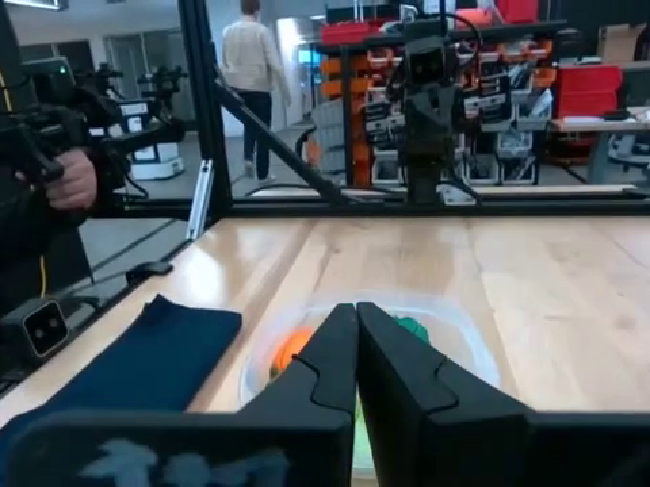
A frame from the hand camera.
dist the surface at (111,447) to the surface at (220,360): 37.6 centimeters
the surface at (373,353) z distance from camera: 8.2 centimeters
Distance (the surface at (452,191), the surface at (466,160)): 176.0 centimeters
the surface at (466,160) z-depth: 237.0 centimeters
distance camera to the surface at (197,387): 35.2 centimeters
